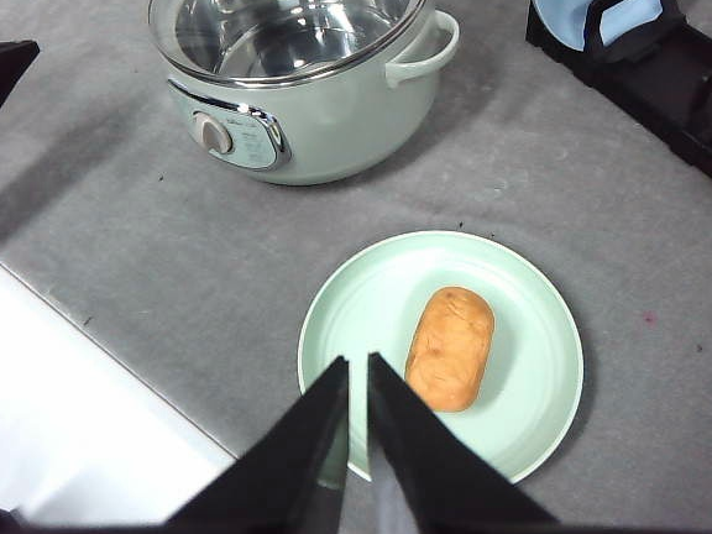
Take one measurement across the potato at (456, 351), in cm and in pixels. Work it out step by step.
Actual size ≈ 4.9 cm
Edge pixels: (413, 339), (486, 360)
Size in the image = √((486 - 413)² + (360 - 339)²) = 76 px
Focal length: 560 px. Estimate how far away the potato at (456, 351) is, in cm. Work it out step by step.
Depth = focal length · actual size / size in the image = 560 · 4.9 / 76 = 36.1 cm
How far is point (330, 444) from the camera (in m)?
0.080
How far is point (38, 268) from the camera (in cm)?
51.9
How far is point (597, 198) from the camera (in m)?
0.476
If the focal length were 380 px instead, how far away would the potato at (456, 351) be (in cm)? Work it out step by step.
Depth = focal length · actual size / size in the image = 380 · 4.9 / 76 = 24.5 cm
